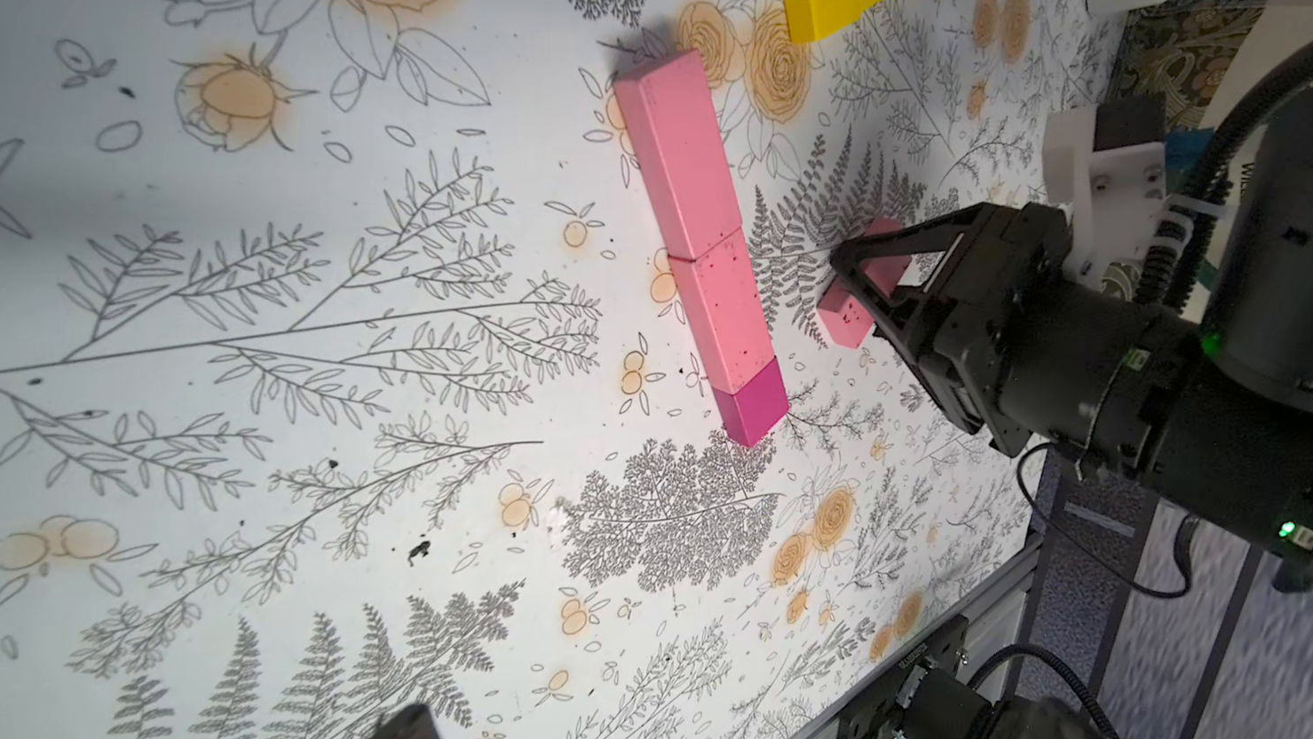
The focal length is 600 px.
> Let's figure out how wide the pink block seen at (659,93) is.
around 3.1 centimeters
